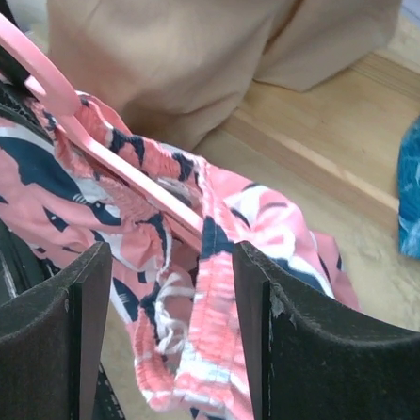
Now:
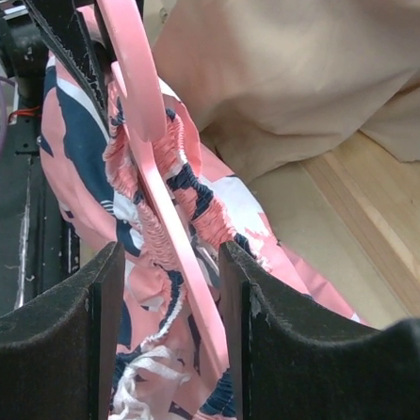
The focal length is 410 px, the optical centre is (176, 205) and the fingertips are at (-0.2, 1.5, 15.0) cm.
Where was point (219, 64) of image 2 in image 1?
[109, 78]
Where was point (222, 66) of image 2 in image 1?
[112, 78]
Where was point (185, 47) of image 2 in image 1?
[75, 77]
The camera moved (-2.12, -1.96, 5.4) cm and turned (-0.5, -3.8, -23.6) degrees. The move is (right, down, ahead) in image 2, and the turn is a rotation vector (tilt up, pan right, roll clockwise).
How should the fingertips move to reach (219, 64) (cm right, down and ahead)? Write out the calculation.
Same point in image 1: (109, 78)
Lens distortion: small
With the camera's turn undone = (109, 78) rotated by (0.5, 3.8, 23.6) degrees = (193, 64)
Parallax in x = 193 − 219 = -26 px
Pixels from centre = 193 − 176 = 17 px
Depth = (focal length × move right − pixels from centre × move ahead) / parallax = (410 × (-2.12) − 17 × 5.4) / (-26) = (-869.2 − 91.8) / (-26) = -961 / (-26) = 37.0 cm
Right of the camera = (x − centre x) × depth / focal length = (219 − 176) × 37.0 / 410 = 3.9 cm
Down from the camera = (y − centre y) × depth / focal length = (64 − 205) × 37.0 / 410 = -12.7 cm
From the fingertips = (right, down, depth) − fingertips = (3.9, -12.7, 37.0) − (-0.2, 1.5, 15.0) = (4.1, -14.2, 22.0) cm
Is that point where the fingertips would close? no
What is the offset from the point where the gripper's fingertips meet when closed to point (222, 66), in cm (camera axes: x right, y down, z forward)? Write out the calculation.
Same point in image 1: (112, 78)
Lens distortion: small
With the camera's turn undone = (112, 78) rotated by (0.5, 3.8, 23.6) degrees = (195, 65)
Parallax in x = 195 − 222 = -27 px
Pixels from centre = 195 − 176 = 19 px
Depth = (focal length × move right − pixels from centre × move ahead) / parallax = (410 × (-2.12) − 19 × 5.4) / (-27) = (-869.2 − 102.6) / (-27) = -971.8 / (-27) = 36.0 cm
Right of the camera = (x − centre x) × depth / focal length = (222 − 176) × 36.0 / 410 = 4.0 cm
Down from the camera = (y − centre y) × depth / focal length = (66 − 205) × 36.0 / 410 = -12.2 cm
From the fingertips = (right, down, depth) − fingertips = (4.0, -12.2, 36.0) − (-0.2, 1.5, 15.0) = (4.2, -13.7, 21.0) cm
Is that point where the fingertips would close? no
